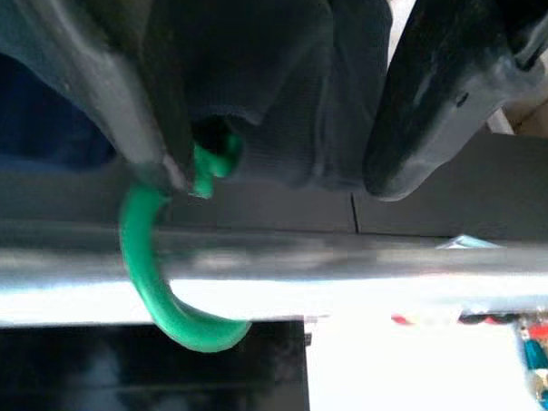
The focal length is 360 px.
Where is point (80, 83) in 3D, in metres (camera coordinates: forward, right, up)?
(0.062, -0.033, 0.021)

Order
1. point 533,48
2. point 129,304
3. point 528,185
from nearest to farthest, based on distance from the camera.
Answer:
point 533,48
point 129,304
point 528,185

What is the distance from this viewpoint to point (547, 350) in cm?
101.4

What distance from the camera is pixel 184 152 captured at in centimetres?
8.8

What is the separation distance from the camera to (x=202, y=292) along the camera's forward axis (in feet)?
0.272

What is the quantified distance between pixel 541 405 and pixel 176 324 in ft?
4.301

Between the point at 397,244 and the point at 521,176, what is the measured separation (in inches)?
39.31

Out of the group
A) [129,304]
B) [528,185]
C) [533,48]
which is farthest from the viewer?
[528,185]

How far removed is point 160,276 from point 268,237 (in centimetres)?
2.8

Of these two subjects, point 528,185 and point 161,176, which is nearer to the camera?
point 161,176

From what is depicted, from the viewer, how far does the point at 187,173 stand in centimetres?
9.1

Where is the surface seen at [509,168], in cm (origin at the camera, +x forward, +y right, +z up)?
(89.7, 59.2, 9.3)

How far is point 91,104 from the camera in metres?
0.064

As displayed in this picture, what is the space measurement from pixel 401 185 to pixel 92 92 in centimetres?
7.0

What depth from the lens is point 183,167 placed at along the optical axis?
0.088 metres

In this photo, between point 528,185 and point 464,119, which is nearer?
point 464,119

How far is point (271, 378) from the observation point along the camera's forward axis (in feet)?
2.646

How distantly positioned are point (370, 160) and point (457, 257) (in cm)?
3.5

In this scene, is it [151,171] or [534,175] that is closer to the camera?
[151,171]

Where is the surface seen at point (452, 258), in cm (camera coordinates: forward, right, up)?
(8.5, 4.3, -1.3)

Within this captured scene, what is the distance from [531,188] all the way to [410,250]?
992 millimetres

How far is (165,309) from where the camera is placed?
79 mm

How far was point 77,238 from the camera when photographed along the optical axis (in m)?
0.080
